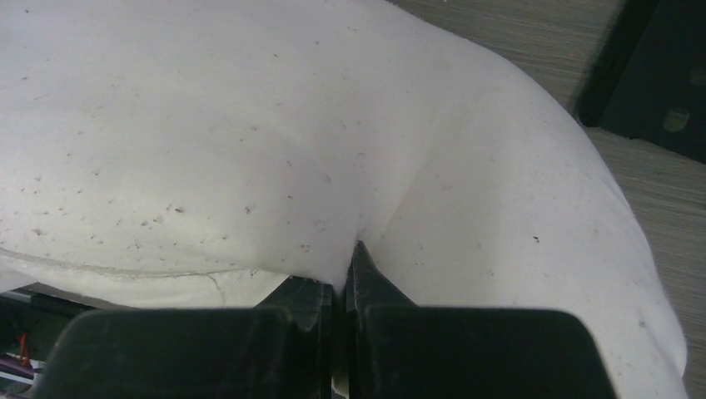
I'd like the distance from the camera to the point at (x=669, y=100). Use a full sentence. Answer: Measured from the camera, the point at (x=669, y=100) is 31.8 cm away.
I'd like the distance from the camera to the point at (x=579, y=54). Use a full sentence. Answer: Measured from the camera, the point at (x=579, y=54) is 35.7 cm away.
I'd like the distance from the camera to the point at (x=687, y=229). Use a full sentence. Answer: Measured from the camera, the point at (x=687, y=229) is 37.8 cm away.
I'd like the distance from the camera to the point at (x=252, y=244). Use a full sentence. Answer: Measured from the camera, the point at (x=252, y=244) is 11.2 cm away.
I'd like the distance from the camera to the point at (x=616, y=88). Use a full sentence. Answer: Measured from the camera, the point at (x=616, y=88) is 31.9 cm away.
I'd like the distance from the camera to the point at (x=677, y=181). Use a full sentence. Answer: Measured from the camera, the point at (x=677, y=181) is 37.1 cm away.
